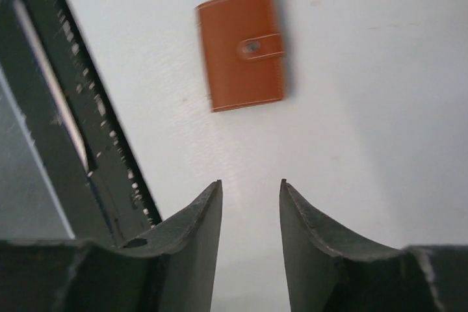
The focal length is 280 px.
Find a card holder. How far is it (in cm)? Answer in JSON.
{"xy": [242, 42], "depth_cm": 26.1}
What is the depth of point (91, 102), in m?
0.335
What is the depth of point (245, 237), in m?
0.305
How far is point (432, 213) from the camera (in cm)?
25.4
